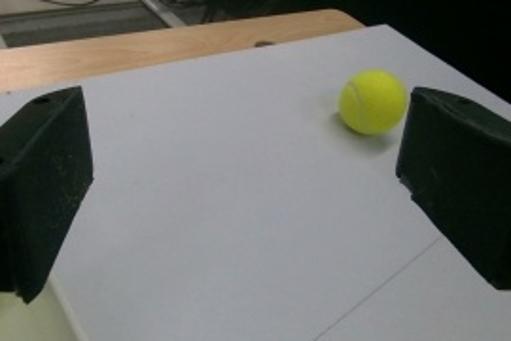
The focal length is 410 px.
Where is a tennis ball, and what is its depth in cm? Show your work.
Location: (373, 95)
Endpoints: (349, 125), (397, 77)
Apparent size = √((397 - 349)² + (125 - 77)²) = 68 px
True size ≈ 6.5 cm
Distance = focal length · true size / apparent size = 410 · 6.5 / 68 = 39.2 cm
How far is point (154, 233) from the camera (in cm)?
28.6
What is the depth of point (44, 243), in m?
0.081
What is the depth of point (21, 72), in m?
0.415
